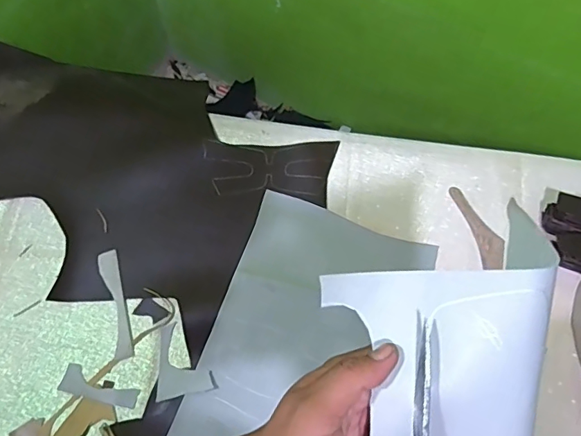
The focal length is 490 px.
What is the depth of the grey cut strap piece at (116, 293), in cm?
72.0
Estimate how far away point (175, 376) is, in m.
0.694
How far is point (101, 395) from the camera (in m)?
0.683
